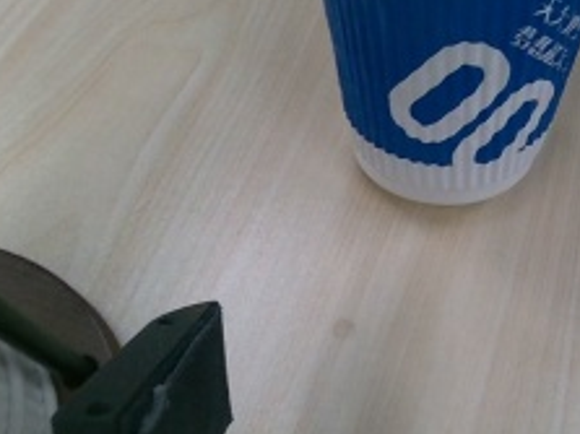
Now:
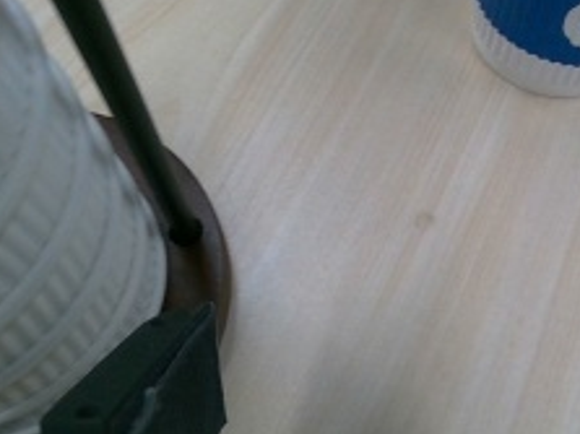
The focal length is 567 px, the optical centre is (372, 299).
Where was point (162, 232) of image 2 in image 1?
[53, 380]
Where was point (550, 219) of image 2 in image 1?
[476, 315]
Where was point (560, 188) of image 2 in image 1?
[485, 279]
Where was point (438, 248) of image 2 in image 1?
[359, 358]
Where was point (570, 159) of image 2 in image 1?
[495, 246]
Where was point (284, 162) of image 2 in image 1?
[193, 275]
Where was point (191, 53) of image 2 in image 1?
[91, 160]
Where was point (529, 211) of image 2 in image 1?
[454, 308]
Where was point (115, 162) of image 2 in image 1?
out of view
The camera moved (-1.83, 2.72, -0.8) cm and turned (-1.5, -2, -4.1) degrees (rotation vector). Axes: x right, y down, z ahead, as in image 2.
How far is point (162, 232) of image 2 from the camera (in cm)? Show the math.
Match in image 1: (53, 380)
Lens distortion: small
With the camera's turn undone = (53, 380) rotated by (1.5, 2, 4.1) degrees = (75, 342)
Parallax in y = 342 − 232 = 110 px
Pixels from centre = 342 − 299 = 43 px
Depth = (focal length × move down − pixels from centre × move ahead) / parallax = (567 × 2.72 − 43 × (-0.8)) / 110 = (1542.24 − (-34.4)) / 110 = 1576.64 / 110 = 14.3 cm
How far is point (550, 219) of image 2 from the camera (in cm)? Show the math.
Match in image 1: (476, 315)
Lens distortion: small
With the camera's turn undone = (476, 315) rotated by (1.5, 2, 4.1) degrees = (496, 308)
Parallax in y = 308 − 219 = 89 px
Pixels from centre = 308 − 299 = 9 px
Depth = (focal length × move down − pixels from centre × move ahead) / parallax = (567 × 2.72 − 9 × (-0.8)) / 89 = (1542.24 − (-7.2)) / 89 = 1549.44 / 89 = 17.4 cm
